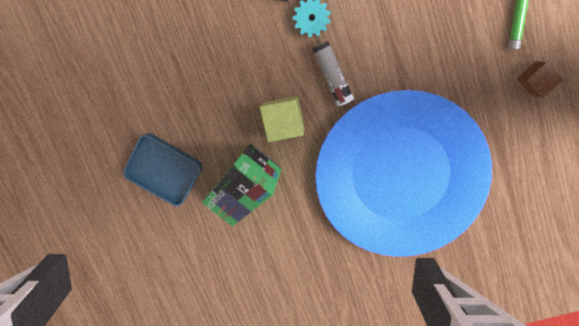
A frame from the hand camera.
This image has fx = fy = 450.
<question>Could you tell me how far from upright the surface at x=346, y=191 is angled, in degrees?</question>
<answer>68</answer>
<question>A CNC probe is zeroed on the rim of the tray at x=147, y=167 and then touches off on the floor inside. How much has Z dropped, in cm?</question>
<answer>0.9</answer>
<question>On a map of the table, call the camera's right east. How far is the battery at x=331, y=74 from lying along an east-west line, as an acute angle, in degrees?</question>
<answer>64</answer>
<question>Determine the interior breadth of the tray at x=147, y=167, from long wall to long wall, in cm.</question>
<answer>5.5</answer>
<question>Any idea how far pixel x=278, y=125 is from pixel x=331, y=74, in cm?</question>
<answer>7.4</answer>
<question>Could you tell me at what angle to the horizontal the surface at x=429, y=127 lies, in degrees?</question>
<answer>23</answer>
